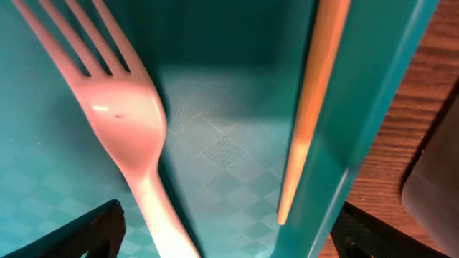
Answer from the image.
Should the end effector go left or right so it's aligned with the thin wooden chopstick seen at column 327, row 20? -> right
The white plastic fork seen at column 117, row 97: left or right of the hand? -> left
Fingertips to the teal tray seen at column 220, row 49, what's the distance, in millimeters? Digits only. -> 64
